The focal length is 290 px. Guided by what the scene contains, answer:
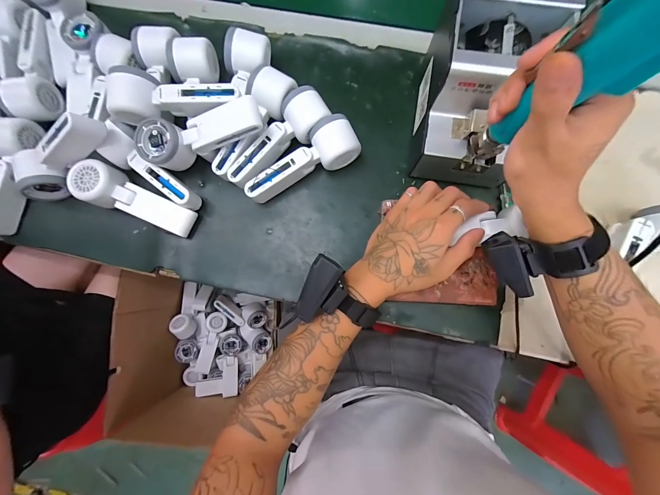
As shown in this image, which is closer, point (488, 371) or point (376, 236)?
point (376, 236)

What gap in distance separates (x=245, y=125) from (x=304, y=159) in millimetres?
83

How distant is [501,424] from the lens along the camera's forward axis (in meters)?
1.05

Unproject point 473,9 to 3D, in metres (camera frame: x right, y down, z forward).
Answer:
(0.157, -0.260, 0.312)

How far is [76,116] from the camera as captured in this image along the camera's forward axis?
0.34 m

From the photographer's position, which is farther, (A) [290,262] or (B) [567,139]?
(A) [290,262]

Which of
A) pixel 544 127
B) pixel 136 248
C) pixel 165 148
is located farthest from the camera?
pixel 136 248

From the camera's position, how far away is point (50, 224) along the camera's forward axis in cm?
42.9

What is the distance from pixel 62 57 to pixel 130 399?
0.66 m

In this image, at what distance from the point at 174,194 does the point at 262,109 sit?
0.17 m

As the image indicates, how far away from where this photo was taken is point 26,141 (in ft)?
1.32

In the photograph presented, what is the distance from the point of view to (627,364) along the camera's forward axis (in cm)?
25.8

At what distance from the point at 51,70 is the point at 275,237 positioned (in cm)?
41.3

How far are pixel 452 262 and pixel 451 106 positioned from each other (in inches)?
7.72

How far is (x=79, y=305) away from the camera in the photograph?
679 millimetres

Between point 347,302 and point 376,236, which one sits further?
point 376,236

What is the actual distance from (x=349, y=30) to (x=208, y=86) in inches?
9.60

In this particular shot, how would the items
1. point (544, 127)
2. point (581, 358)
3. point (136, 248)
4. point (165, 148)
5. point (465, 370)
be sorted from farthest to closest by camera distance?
1. point (465, 370)
2. point (136, 248)
3. point (165, 148)
4. point (581, 358)
5. point (544, 127)

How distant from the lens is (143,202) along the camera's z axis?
1.304ft

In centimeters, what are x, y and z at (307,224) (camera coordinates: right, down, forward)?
(-3.2, -3.3, 41.7)

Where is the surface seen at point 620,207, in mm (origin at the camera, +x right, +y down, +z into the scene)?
(404, -55, 398)

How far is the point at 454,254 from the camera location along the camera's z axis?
0.32 meters

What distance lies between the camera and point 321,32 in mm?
441
